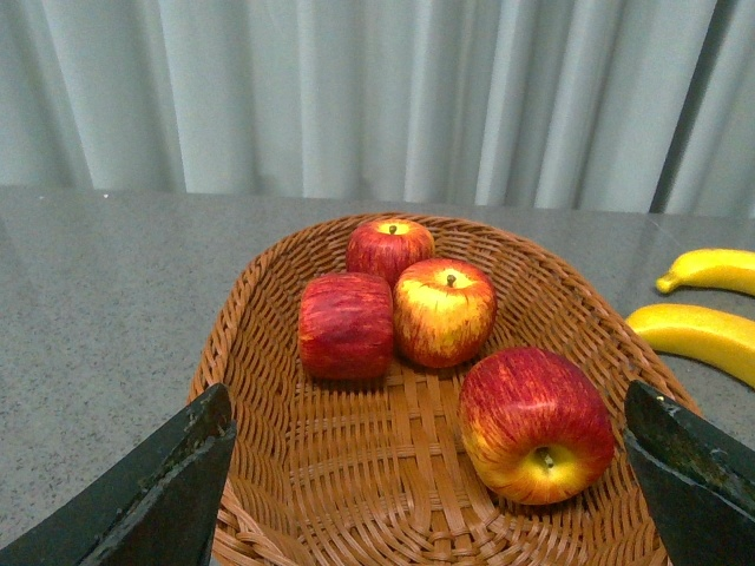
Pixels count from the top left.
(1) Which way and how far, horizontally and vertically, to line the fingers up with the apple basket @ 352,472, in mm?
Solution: left 22; down 139
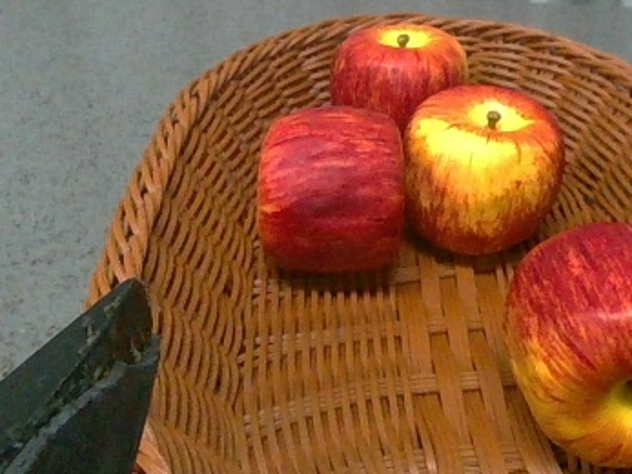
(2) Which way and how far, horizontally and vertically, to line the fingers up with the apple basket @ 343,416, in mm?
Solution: left 20; down 137
